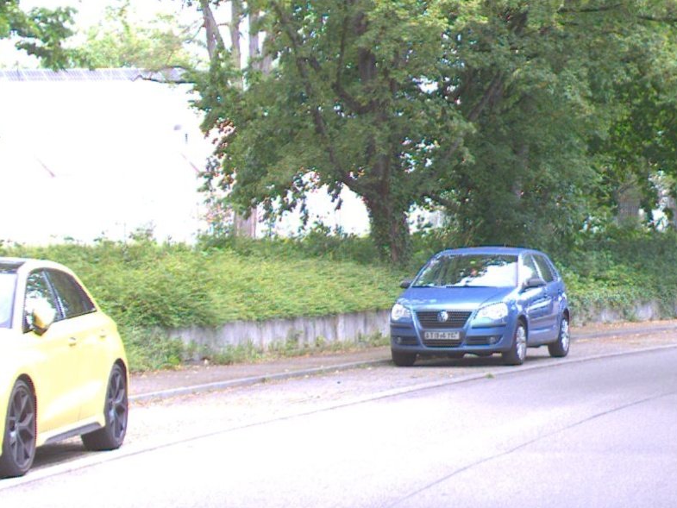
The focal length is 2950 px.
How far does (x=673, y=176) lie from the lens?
59321 mm

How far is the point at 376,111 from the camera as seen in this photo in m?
54.4

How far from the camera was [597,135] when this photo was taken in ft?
169

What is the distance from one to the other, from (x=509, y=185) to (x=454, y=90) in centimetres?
201

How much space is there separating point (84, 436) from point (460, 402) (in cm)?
960

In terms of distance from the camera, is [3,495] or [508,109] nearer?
[3,495]

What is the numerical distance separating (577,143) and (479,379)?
15.5 m

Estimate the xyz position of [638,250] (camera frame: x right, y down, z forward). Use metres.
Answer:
(5.38, -0.07, 52.83)

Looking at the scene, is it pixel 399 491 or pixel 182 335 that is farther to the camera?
pixel 182 335

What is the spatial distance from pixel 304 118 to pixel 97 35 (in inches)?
500

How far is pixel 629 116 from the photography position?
159 feet

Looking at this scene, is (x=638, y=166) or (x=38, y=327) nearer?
(x=38, y=327)

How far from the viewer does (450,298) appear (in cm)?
3665

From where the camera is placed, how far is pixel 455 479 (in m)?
19.6

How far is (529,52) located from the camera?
44.8 metres

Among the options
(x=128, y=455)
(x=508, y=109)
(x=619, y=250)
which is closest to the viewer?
(x=128, y=455)

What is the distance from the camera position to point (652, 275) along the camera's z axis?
52977mm

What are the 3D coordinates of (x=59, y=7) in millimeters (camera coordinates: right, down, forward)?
(-3026, -2656, 32237)

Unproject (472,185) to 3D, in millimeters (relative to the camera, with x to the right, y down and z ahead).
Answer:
(2200, -1118, 48729)

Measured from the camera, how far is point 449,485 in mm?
19271

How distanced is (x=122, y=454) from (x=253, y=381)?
33.3ft

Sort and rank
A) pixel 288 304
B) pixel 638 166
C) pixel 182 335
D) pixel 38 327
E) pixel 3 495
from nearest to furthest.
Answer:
pixel 3 495
pixel 38 327
pixel 182 335
pixel 288 304
pixel 638 166

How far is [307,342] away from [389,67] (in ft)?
29.6
